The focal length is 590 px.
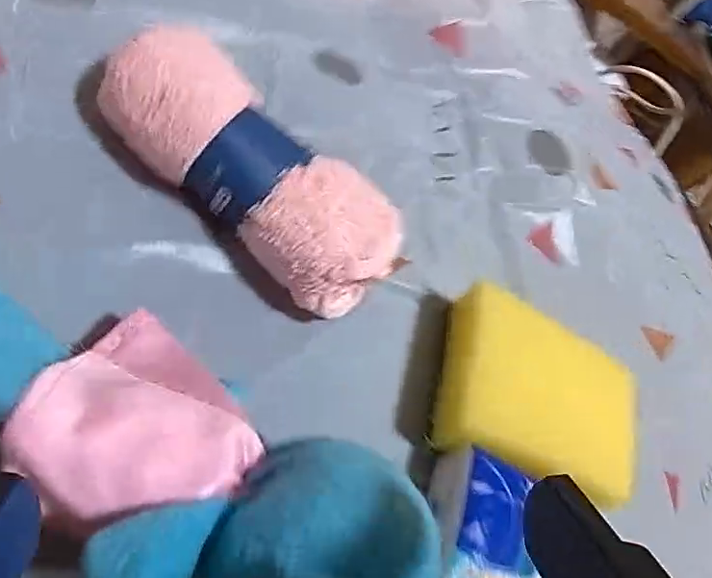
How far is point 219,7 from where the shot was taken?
0.266 metres

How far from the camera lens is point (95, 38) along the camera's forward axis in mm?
219

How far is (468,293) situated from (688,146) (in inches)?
71.52

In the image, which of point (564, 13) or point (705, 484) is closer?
point (705, 484)

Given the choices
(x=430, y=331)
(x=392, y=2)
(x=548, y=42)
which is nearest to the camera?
(x=430, y=331)

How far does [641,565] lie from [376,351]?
0.529 ft

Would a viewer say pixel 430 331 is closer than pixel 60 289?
No

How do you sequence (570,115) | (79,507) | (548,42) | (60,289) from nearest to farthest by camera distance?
(79,507) → (60,289) → (570,115) → (548,42)

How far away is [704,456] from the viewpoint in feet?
1.124

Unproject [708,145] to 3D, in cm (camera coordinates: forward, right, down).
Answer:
(160.2, 113.3, -45.3)

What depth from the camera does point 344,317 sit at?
9.03 inches

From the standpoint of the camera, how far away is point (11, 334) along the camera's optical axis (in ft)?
0.414

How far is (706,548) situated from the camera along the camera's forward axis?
0.997 feet

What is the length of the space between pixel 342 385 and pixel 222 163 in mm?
90

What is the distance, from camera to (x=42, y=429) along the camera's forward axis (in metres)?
0.120

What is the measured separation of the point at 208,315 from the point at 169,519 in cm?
9.1

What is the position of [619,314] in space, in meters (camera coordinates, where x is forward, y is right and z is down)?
(0.343, 0.164, 0.014)

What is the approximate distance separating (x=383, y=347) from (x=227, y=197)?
85 millimetres

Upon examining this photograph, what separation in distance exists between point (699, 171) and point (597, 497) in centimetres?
181.7

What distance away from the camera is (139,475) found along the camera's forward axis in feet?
0.405

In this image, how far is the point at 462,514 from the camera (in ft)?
0.615

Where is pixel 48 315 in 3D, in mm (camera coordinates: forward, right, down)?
(165, -95, 8)

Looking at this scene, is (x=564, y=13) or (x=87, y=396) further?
(x=564, y=13)
